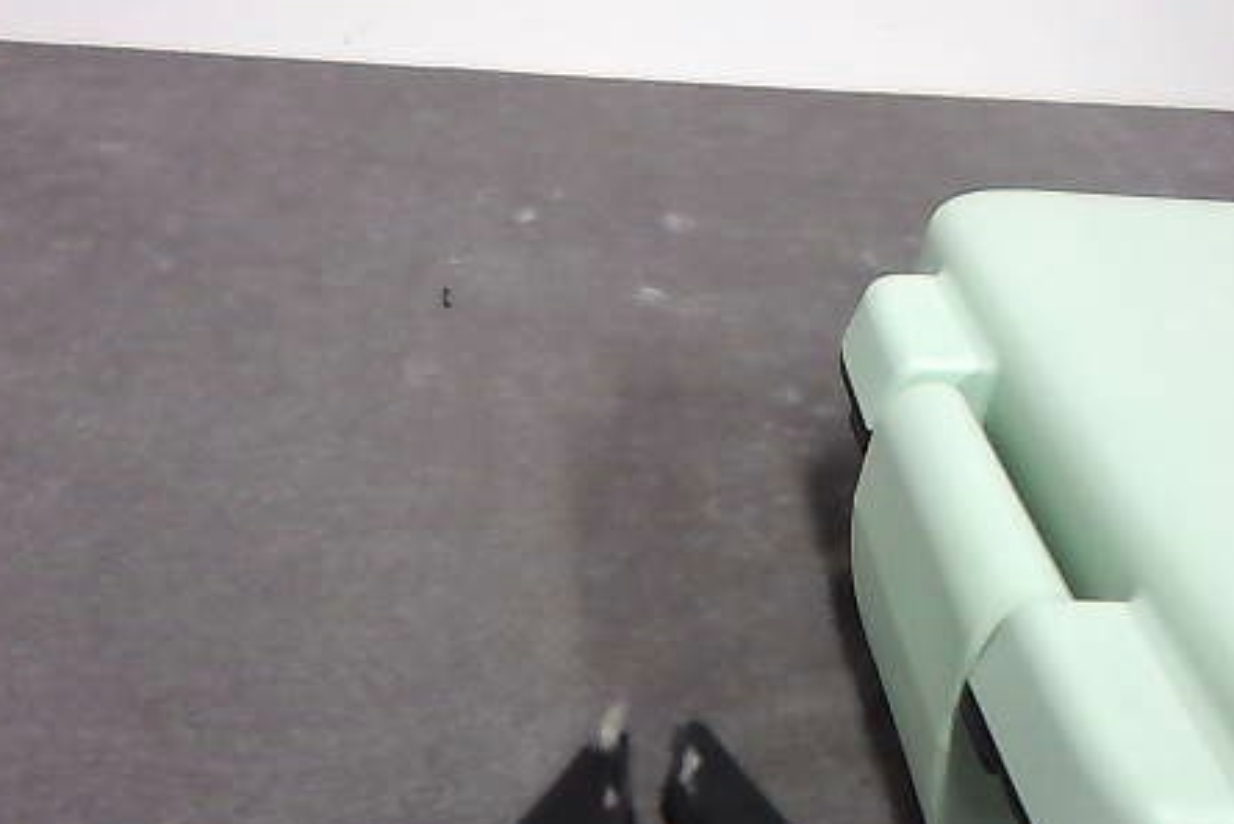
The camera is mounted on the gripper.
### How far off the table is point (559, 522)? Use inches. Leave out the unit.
0.0

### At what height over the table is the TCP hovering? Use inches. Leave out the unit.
4.5

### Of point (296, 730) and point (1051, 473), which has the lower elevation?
point (296, 730)

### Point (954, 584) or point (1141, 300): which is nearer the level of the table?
point (954, 584)

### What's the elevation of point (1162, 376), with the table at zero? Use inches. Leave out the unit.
3.4

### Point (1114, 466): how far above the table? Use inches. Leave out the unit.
3.3

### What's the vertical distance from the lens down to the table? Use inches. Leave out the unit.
8.1

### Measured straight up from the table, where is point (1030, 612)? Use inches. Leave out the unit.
2.8

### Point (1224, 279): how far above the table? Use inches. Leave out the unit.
3.5

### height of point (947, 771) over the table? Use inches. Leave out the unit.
1.1

